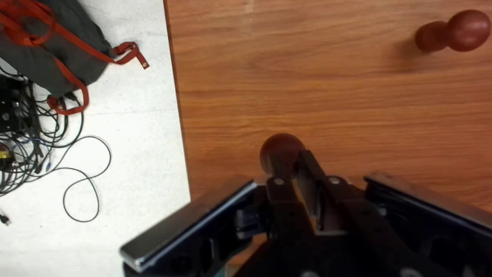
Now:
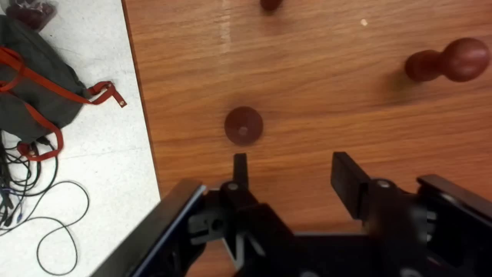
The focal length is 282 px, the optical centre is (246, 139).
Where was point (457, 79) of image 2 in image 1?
[458, 48]
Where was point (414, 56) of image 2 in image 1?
[425, 27]
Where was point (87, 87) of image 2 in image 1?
[112, 46]
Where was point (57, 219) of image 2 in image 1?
[82, 170]
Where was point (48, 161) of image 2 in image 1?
[75, 116]
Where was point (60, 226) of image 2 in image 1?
[84, 177]
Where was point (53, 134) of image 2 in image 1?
[79, 90]
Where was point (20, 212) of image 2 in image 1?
[49, 162]
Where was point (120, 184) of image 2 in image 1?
[140, 143]
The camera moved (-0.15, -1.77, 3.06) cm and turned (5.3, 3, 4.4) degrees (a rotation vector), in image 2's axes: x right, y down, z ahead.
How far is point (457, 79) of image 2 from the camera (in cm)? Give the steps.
In image 1: (458, 48)
Lens distortion: small
With the camera's turn undone = (458, 48) rotated by (-5.3, -3, -4.4) degrees = (425, 64)
Parallax in x = 425 − 457 = -32 px
Pixels from centre = 425 − 246 = 179 px
Depth = (focal length × move right − pixels from centre × move ahead) / parallax = (282 × (-0.15) − 179 × 3.06) / (-32) = (-42.3 − 547.74) / (-32) = -590.04 / (-32) = 18.4 cm
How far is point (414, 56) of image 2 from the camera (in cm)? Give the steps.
In image 1: (425, 27)
Lens distortion: small
With the camera's turn undone = (425, 27) rotated by (-5.3, -3, -4.4) degrees = (392, 47)
Parallax in x = 392 − 414 = -22 px
Pixels from centre = 392 − 246 = 146 px
Depth = (focal length × move right − pixels from centre × move ahead) / parallax = (282 × (-0.15) − 146 × 3.06) / (-22) = (-42.3 − 446.76) / (-22) = -489.06 / (-22) = 22.2 cm
